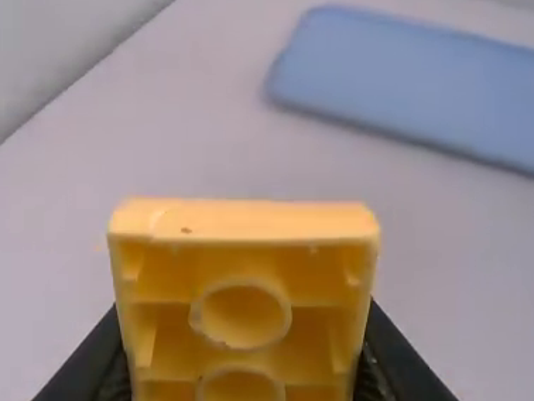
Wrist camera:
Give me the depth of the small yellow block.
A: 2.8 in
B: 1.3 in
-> A
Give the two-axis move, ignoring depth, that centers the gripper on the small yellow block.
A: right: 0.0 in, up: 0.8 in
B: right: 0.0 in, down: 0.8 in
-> A
